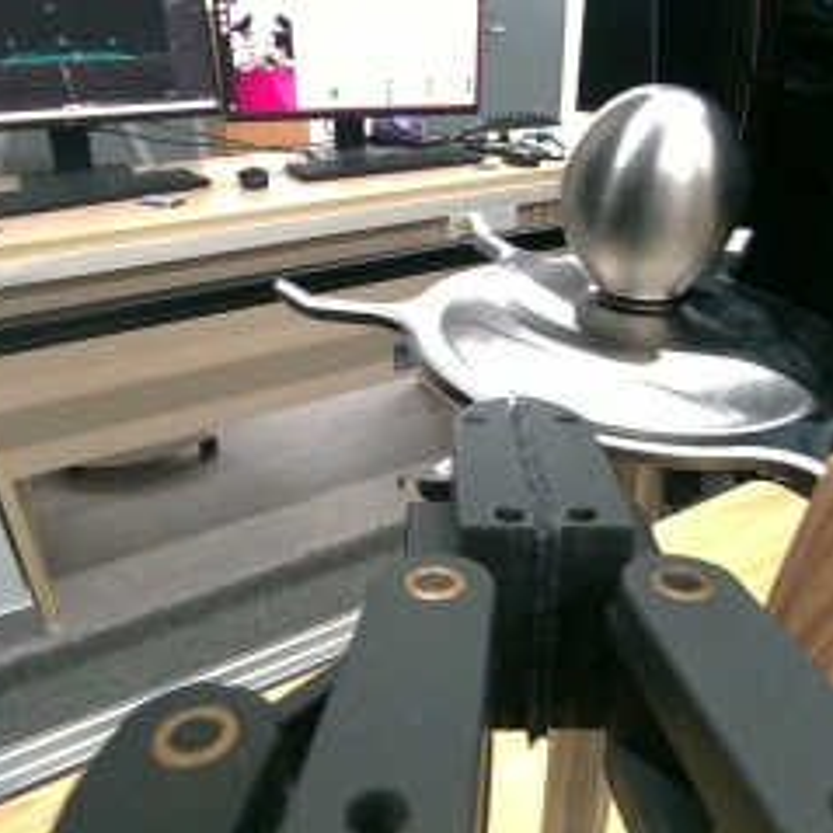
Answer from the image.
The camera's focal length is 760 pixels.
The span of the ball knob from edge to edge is 3 centimeters.
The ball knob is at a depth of 12 centimeters.
